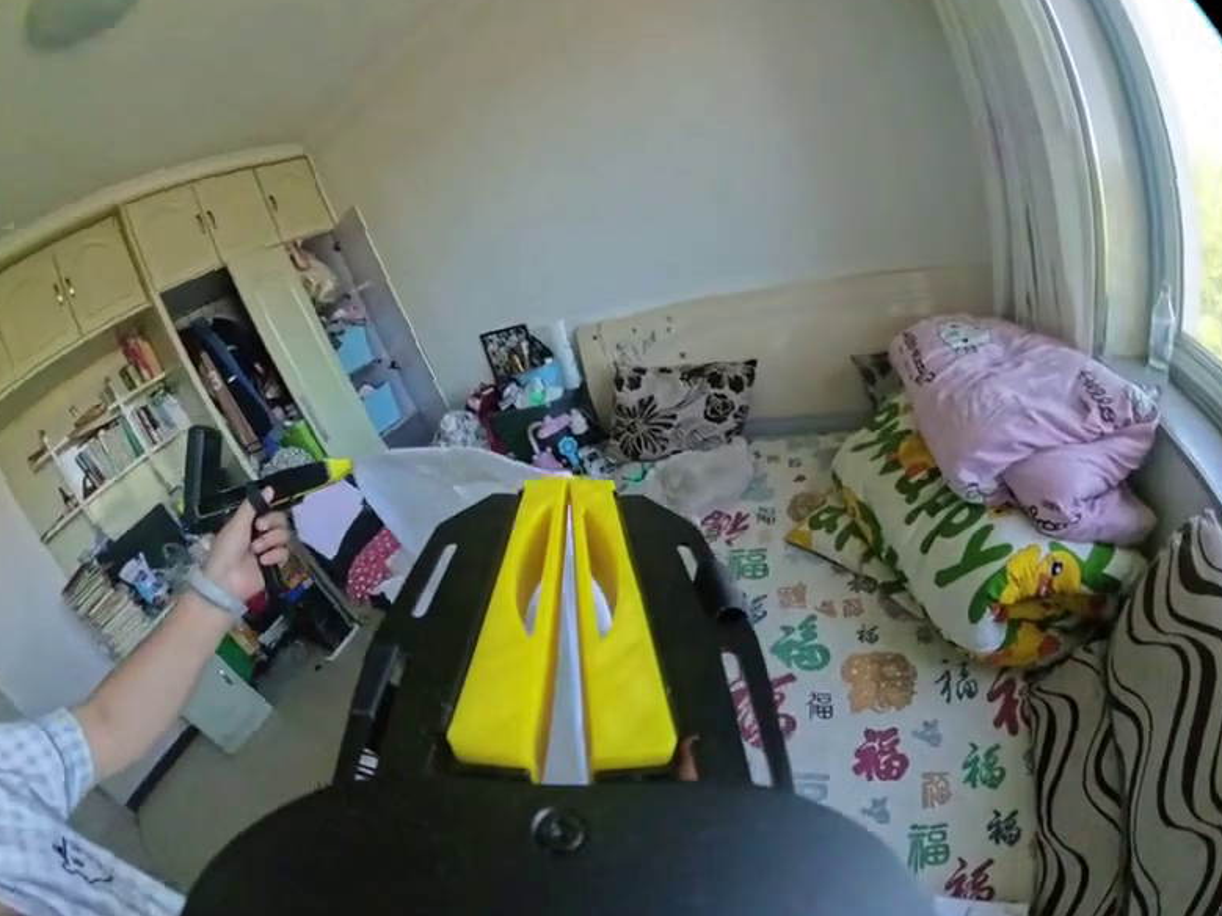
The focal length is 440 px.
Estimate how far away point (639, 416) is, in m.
1.70
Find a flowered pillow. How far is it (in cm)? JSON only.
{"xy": [658, 410], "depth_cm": 164.9}
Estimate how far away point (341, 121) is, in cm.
175.8
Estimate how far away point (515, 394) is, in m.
1.99
